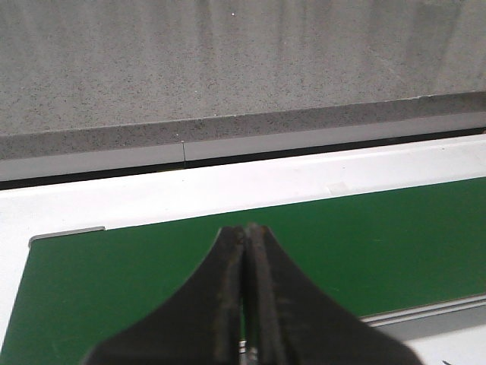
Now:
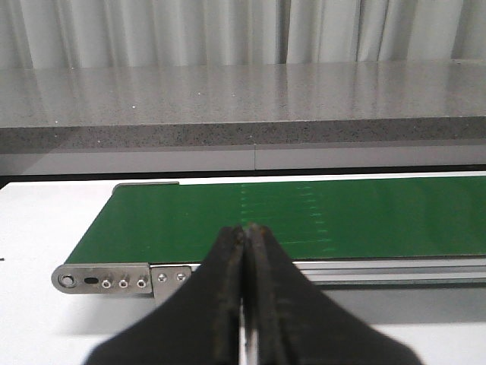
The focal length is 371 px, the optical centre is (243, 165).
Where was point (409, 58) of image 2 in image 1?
out of view
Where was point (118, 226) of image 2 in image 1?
[45, 308]
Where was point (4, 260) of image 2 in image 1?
out of view
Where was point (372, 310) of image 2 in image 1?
hidden
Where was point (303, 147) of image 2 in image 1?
[233, 138]
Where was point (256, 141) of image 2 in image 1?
[183, 138]
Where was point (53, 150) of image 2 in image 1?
out of view
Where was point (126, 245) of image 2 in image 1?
[58, 340]
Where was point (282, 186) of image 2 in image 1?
[215, 221]
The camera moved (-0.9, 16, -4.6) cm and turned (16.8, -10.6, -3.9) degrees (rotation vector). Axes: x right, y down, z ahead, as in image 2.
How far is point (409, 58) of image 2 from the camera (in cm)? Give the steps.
Same point in image 1: out of view, so can't triangulate
Depth by eye ~ 117.0 cm
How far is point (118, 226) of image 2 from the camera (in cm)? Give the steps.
Same point in image 1: (45, 308)
Lens distortion: small
Corrected for the turn = (45, 308) rotated by (-16.8, 10.6, 3.9) degrees = (89, 419)
Shift in y = 419 - 226 = 193 px
Pixels from centre = 419 - 165 = 254 px
Depth = (focal length * move down - pixels from centre * move ahead) / shift = (371 * 16 - 254 * (-4.6)) / 193 = (5936 - (-1168.4)) / 193 = 7104.4 / 193 = 36.8 cm
